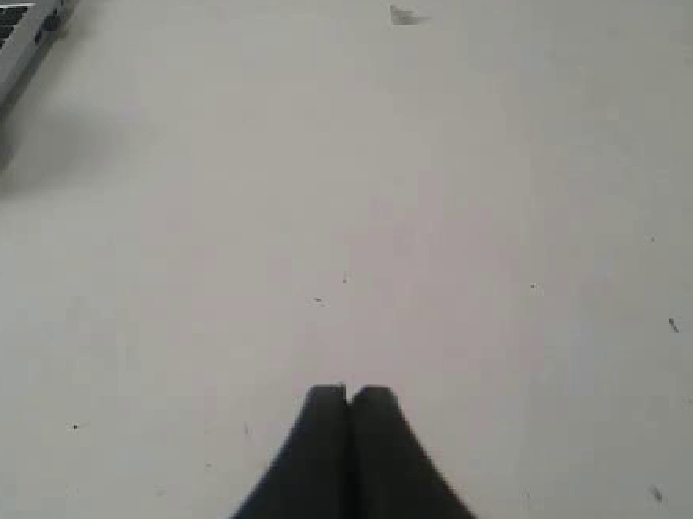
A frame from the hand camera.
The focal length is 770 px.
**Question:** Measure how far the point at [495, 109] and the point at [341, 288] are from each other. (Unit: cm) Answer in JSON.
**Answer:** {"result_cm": 16}

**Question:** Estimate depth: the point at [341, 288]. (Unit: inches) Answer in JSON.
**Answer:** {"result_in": 13}

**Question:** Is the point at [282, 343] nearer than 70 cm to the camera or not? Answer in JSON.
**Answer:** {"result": true}

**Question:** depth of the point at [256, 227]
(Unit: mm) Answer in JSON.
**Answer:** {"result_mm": 359}

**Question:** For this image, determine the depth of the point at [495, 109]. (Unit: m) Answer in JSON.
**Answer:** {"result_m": 0.43}

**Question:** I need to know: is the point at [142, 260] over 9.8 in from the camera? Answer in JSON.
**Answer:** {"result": true}

